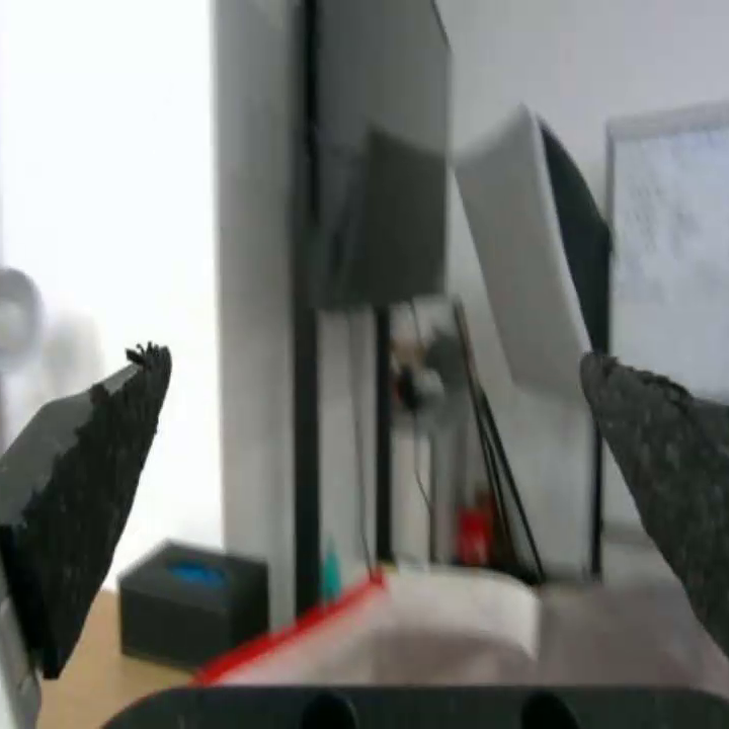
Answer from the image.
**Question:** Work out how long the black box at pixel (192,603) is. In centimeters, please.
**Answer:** 22.8cm.

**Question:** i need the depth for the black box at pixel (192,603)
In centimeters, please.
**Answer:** 69.4cm.

